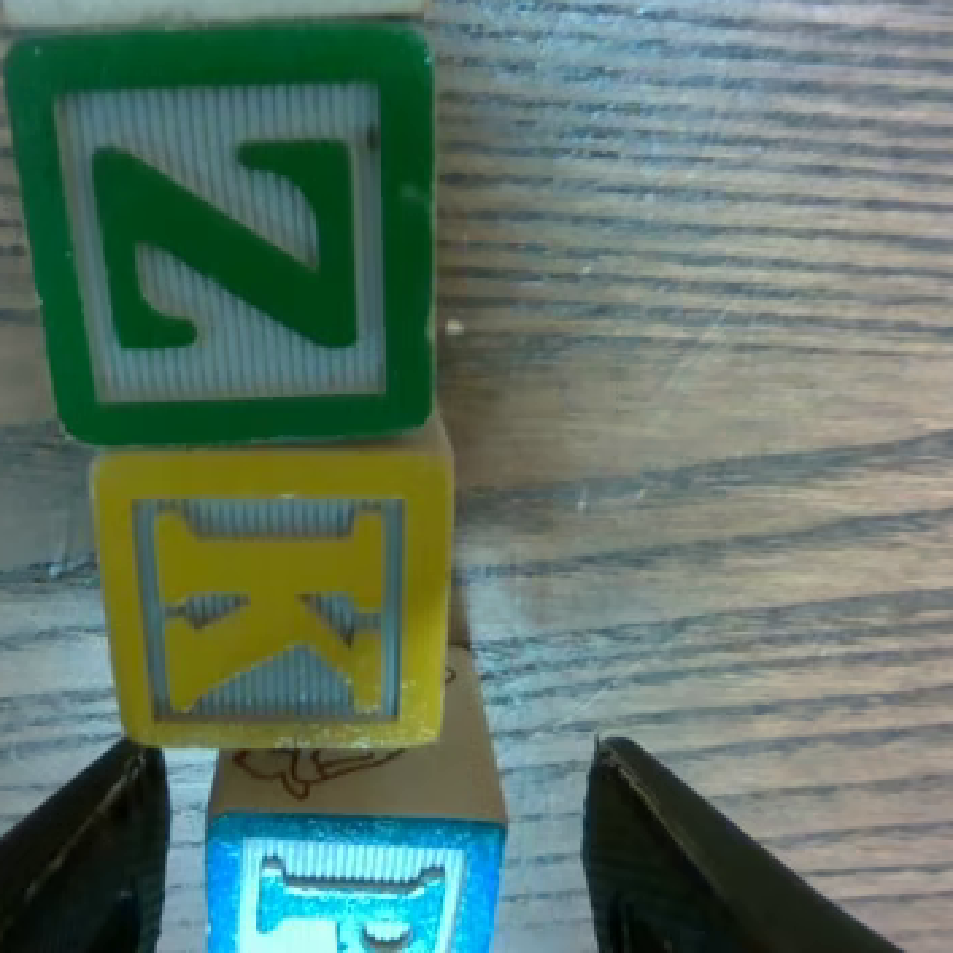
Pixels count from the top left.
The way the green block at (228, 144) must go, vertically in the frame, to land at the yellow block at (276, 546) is down.
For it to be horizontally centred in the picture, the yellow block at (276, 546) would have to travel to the right.
